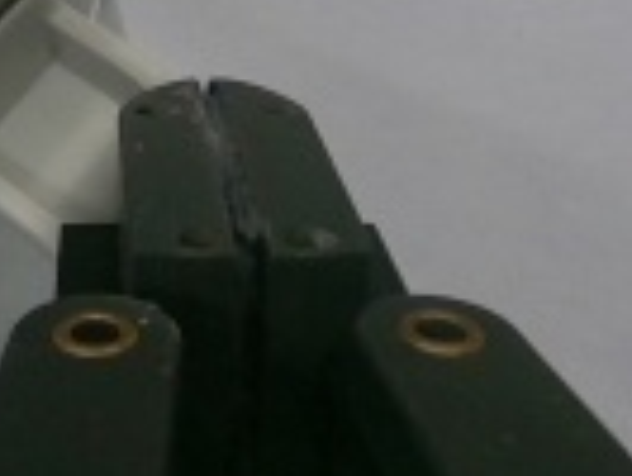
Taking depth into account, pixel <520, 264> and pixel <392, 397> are 0.125 m apart.
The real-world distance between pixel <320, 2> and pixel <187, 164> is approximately 0.132 m.
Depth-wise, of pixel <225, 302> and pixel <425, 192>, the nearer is pixel <225, 302>.
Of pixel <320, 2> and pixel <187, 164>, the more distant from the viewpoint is pixel <320, 2>.
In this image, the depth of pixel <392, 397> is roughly 0.070 m.
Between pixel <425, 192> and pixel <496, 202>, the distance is 0.012 m.
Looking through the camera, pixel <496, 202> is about 0.196 m away.
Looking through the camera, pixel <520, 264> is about 0.191 m away.
